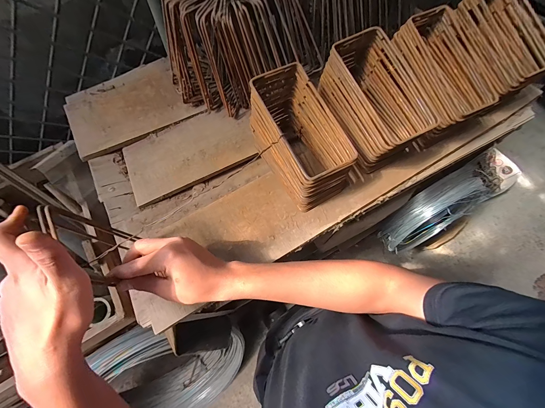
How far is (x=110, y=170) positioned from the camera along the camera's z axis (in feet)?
1.806

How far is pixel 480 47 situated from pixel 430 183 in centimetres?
37.3

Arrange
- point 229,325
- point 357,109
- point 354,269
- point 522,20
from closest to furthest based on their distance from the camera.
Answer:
point 354,269 < point 357,109 < point 522,20 < point 229,325

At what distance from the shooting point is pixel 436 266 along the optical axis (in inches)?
56.77

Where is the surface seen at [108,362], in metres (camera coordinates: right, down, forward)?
(-0.485, 0.468, 0.749)

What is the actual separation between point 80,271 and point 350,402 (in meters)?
0.282

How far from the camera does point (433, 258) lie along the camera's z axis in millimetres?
1439

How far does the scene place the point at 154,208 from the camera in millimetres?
522

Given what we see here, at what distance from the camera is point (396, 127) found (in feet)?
1.624

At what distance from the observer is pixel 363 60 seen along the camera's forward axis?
48.2 centimetres

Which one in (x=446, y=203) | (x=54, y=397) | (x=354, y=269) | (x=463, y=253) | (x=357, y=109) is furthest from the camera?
(x=463, y=253)

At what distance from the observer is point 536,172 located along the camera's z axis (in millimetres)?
1618

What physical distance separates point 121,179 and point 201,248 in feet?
1.028

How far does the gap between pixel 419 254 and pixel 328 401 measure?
4.700ft

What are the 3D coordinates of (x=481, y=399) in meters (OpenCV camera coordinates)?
(0.139, 0.130, 0.169)

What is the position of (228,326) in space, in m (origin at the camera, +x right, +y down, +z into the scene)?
(-0.169, 0.474, 0.976)

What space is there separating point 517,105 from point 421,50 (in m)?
0.317

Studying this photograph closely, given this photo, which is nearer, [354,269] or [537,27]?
[354,269]

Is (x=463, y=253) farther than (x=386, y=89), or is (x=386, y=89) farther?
(x=463, y=253)

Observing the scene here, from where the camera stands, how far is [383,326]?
334 mm

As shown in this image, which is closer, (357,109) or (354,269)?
(354,269)

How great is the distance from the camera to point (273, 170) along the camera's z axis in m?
0.509

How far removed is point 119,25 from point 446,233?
1717 mm
